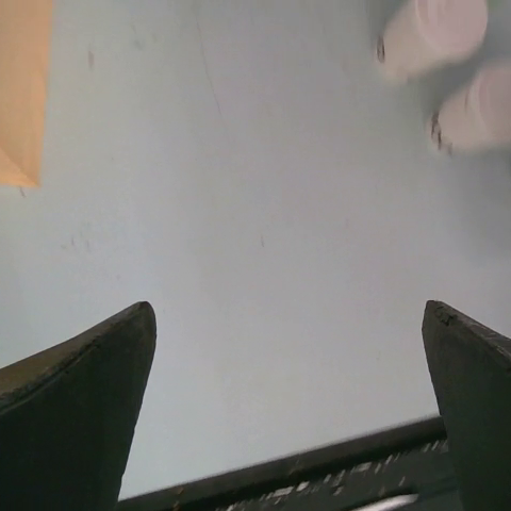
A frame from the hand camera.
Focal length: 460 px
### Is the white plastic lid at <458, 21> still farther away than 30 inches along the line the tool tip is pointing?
no

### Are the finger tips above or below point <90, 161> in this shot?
below

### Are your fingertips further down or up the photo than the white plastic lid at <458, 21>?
down

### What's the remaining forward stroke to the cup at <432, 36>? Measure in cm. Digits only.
38.0

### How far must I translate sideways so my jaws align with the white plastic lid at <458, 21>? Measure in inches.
right: 6.7

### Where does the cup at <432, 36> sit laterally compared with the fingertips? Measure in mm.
right: 143

